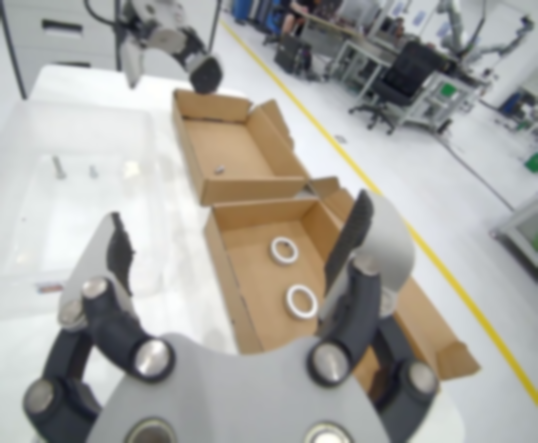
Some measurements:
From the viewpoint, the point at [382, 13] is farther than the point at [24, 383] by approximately 3503 millimetres.
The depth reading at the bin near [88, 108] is 336 millimetres.
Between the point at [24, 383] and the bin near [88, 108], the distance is 374 millimetres.
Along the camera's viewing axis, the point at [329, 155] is 2261 millimetres out.
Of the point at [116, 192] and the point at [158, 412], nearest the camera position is the point at [158, 412].
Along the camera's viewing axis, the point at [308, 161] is 2052 millimetres out.
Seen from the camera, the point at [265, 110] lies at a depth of 670 millimetres.
